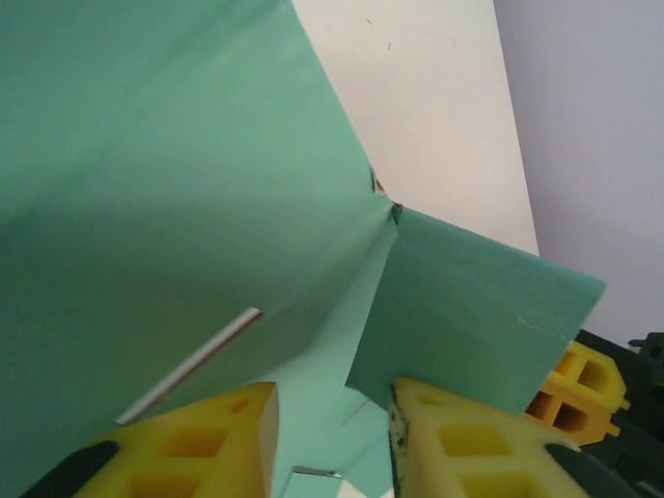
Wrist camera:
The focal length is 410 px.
Tell me the distance from the viewpoint to the spot at pixel (492, 183). 489 millimetres
For this image, determine the depth of the spot at pixel (469, 166). 443 millimetres
Depth reading at the spot at pixel (602, 433)? 168 millimetres
Camera-to-spot at pixel (367, 34) range? 320 millimetres
